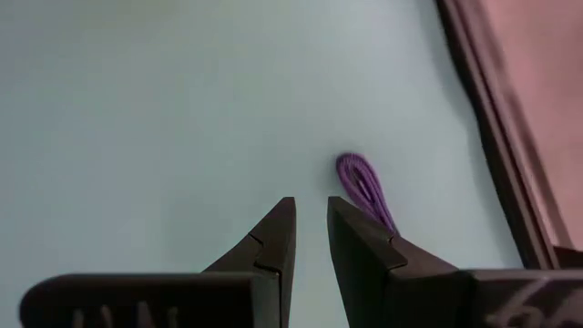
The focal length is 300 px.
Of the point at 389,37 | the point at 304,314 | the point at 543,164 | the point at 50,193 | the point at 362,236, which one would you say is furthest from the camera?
the point at 543,164

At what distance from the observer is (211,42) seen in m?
0.222

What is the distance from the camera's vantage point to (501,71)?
0.965 ft

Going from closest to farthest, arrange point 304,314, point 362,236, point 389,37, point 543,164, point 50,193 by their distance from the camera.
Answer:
point 362,236 < point 50,193 < point 304,314 < point 389,37 < point 543,164

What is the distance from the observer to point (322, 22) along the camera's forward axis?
24.6 centimetres

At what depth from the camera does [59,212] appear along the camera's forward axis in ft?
0.615

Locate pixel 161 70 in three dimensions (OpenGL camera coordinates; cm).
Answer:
(-9.2, 6.5, -21.2)

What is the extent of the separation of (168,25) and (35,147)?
0.394 feet

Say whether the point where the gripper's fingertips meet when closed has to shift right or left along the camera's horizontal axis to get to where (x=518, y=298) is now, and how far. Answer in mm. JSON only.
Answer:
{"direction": "right", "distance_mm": 17}

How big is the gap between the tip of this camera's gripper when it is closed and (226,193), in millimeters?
118

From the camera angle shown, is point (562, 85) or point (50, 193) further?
point (562, 85)

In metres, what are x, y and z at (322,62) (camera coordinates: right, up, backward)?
(0.027, 0.081, -0.242)

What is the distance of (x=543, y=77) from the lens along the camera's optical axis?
32.1 centimetres

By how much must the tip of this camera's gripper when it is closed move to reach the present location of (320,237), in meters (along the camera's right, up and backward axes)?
(0.013, -0.039, -0.117)

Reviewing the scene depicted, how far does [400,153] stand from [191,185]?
0.169m

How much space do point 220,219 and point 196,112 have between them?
0.258 ft

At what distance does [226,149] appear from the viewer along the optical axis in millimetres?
217

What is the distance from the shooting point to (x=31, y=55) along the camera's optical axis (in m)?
0.193

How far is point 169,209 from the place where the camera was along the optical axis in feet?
0.667

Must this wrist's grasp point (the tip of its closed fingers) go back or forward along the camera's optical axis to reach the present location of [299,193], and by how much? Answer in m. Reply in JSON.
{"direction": "forward", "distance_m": 0.117}

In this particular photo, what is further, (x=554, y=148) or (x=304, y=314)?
(x=554, y=148)

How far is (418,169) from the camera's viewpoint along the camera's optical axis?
253 mm

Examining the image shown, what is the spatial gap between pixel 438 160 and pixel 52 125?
0.965ft

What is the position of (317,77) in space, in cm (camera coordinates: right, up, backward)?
(2.3, 6.8, -24.0)

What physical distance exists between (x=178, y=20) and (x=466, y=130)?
26.2 centimetres

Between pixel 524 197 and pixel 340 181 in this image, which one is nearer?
pixel 340 181

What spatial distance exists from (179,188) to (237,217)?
1.77 inches
